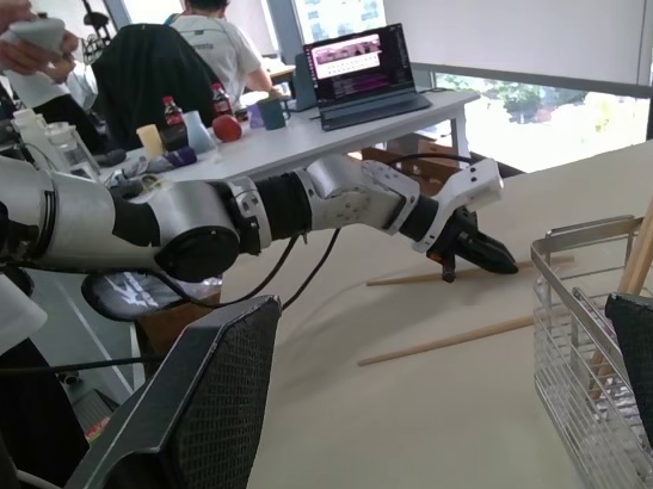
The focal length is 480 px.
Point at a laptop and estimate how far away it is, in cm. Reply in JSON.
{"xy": [362, 78], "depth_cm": 144.1}
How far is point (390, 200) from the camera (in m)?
0.461
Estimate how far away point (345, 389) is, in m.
0.416
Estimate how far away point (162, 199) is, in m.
0.374
